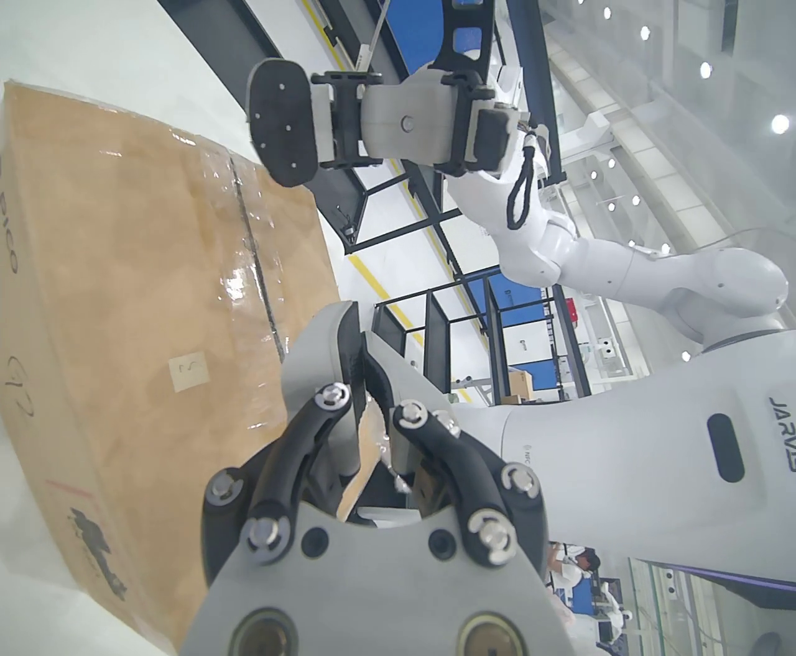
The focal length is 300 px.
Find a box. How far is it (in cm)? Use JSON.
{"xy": [161, 274], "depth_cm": 15.4}
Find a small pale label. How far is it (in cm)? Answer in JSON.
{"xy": [189, 369], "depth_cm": 16.0}
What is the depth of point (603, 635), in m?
3.29
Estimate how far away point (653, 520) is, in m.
0.31
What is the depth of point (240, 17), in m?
0.79
